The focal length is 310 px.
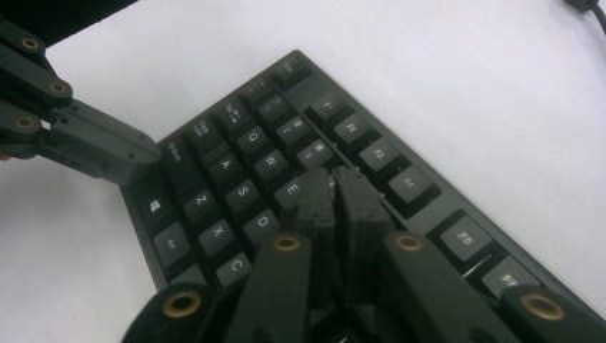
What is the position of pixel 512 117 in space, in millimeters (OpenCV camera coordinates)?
(107, -27, 158)

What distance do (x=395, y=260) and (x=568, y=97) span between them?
161 mm

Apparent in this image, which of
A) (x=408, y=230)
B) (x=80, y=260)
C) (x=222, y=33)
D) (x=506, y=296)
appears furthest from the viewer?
(x=222, y=33)

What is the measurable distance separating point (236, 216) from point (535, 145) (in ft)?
0.48

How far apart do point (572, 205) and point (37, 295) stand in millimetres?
262

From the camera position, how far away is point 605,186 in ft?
0.44

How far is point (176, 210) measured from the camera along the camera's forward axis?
0.489 feet

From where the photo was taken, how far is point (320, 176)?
0.10 meters

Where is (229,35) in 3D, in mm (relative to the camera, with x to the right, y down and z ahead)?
(-56, -104, 236)

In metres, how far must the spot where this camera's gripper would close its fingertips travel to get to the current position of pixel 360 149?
0.04

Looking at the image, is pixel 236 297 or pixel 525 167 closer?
pixel 236 297

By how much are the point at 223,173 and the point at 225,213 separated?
2.0 centimetres

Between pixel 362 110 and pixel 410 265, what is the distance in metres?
0.10

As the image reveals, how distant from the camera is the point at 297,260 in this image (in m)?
0.06

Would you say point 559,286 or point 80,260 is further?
point 80,260

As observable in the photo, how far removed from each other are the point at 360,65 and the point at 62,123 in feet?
0.52

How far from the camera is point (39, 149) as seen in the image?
125mm

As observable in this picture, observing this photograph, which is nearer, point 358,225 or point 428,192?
point 358,225

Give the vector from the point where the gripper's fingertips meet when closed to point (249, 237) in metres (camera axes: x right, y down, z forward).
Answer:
(-0.031, 0.022, 0.020)

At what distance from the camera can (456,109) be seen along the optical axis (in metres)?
0.17

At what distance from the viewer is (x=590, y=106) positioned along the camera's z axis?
0.15 meters

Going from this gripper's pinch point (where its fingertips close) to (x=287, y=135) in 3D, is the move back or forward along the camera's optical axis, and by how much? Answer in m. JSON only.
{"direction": "forward", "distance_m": 0.041}

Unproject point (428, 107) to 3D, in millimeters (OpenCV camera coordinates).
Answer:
(69, -35, 171)

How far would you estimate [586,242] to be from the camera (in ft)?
0.41

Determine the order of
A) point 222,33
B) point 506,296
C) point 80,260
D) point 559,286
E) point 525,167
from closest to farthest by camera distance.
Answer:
point 506,296 → point 559,286 → point 525,167 → point 80,260 → point 222,33

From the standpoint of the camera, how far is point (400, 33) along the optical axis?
20.2 cm

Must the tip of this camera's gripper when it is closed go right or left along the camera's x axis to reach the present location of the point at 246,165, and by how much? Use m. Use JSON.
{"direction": "left", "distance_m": 0.036}
